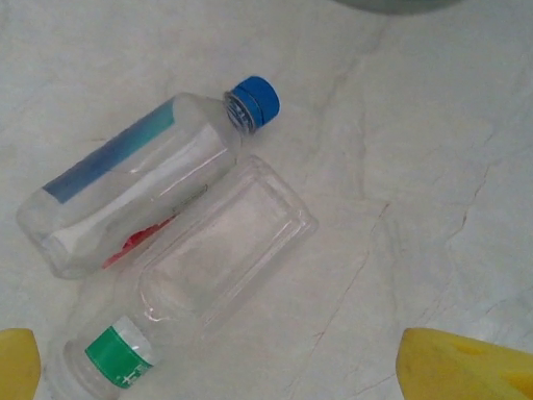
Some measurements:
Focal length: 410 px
[request] To slide the blue-capped bottle @ column 94, row 213 away from the centre of the photo, which side of it should you push on, right or left?
[reply] Right.
[request] For a vector drawn from the blue cap @ column 254, row 93 to the blue-capped bottle @ column 94, row 213 in image coordinates, does its horizontal component point left or right?
[reply] Left.
[request] Suppose the gripper picks items starting from the bottom of the frame and working up. Which of the blue cap @ column 254, row 93 or the blue-capped bottle @ column 94, row 213 does it pick first?
[reply] The blue-capped bottle.
